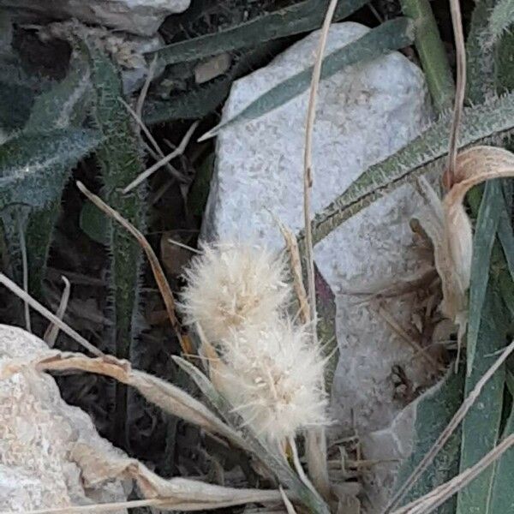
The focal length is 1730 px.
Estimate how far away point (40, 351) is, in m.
0.197
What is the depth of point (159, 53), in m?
0.239
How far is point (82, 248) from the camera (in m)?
0.246
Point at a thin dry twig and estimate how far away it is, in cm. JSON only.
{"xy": [153, 265], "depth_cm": 21.3}
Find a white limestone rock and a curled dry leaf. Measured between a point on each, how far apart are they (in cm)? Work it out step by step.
White limestone rock: pixel (339, 159), depth ≈ 23.2 cm
Curled dry leaf: pixel (162, 486), depth ≈ 19.3 cm
Difference in the image plane ≈ 4.4 cm
Depth difference = 23.2 - 19.3 = 3.9 cm
Distance = √(difference in the image plane² + depth difference²) = √(4.4² + 3.9²) = 5.9 cm
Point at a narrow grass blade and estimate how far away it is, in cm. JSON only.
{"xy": [484, 404], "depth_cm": 20.7}
